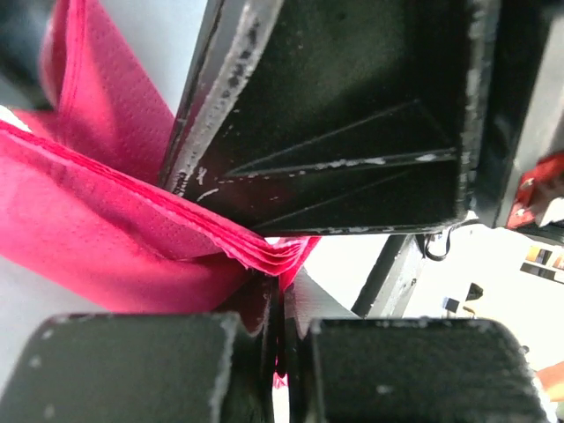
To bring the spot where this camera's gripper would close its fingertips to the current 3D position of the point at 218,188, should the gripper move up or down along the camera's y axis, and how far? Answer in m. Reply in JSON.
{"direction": "up", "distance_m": 0.024}

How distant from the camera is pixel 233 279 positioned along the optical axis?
119mm

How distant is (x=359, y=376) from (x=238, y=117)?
55mm

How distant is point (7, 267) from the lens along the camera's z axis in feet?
0.25

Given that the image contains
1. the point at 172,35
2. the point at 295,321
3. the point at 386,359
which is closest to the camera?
the point at 386,359

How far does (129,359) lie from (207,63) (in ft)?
0.17

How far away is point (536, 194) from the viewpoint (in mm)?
65

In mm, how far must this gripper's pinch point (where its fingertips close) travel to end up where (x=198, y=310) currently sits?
46

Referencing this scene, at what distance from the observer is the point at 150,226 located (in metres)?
0.10

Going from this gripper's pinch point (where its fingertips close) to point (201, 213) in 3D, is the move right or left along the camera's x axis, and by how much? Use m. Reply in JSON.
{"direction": "left", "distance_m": 0.019}

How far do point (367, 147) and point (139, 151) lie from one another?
2.38 inches

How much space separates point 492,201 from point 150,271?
9.0 centimetres

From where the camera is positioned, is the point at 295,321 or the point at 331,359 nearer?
the point at 331,359

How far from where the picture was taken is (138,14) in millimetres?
85

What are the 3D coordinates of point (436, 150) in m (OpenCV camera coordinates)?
(0.030, -0.013, 0.068)

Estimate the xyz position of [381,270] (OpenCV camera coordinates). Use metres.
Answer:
(0.089, 0.052, 0.318)

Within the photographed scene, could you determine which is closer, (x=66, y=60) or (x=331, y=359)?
(x=331, y=359)

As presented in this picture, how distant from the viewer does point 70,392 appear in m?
0.03

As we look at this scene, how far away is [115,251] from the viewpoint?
0.09 meters

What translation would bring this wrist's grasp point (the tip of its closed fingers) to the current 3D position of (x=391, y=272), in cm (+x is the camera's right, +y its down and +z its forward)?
(10.5, 3.9, 18.2)

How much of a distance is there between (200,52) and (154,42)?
0.03 m

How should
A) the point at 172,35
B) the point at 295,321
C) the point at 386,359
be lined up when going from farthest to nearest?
1. the point at 172,35
2. the point at 295,321
3. the point at 386,359

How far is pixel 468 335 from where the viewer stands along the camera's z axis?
33 millimetres

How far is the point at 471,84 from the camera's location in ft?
0.18

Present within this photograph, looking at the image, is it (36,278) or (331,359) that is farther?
(36,278)

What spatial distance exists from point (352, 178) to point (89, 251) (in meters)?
0.07

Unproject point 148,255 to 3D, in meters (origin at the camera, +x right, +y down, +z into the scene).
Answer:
(-0.040, 0.012, 0.100)
